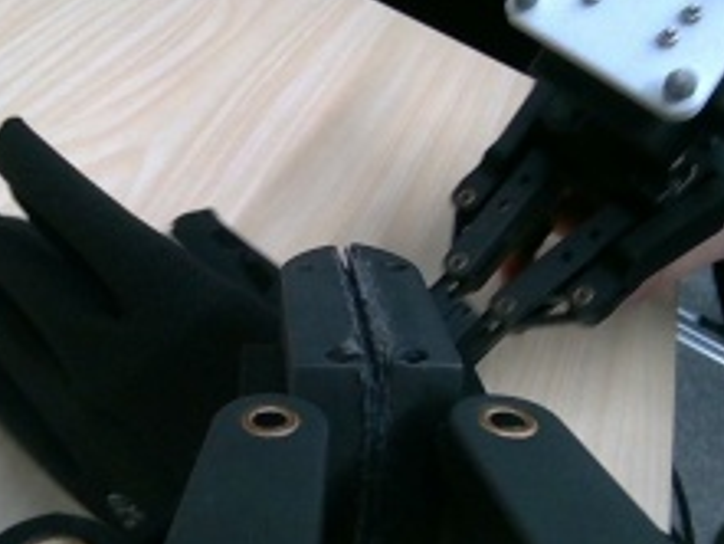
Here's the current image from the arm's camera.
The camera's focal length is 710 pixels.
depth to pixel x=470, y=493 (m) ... 0.070
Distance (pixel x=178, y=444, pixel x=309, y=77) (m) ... 0.242
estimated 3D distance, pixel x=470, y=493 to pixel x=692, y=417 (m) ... 1.247
